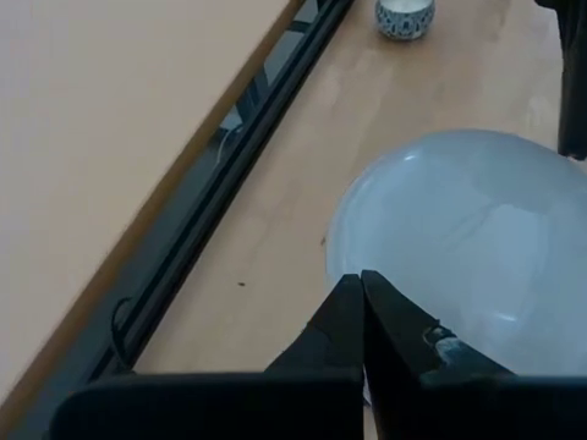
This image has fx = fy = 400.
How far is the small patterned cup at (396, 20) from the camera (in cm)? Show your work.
Physical span ≈ 5.9 cm
Opposite edges: (376, 20), (432, 20)
Span in the image = 432 - 376 = 56 px
Depth = focal length * physical span / span in the image = 400 * 5.9 / 56 = 42.1 cm
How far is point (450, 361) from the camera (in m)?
0.062
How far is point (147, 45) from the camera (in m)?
0.481
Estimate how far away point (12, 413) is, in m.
0.289
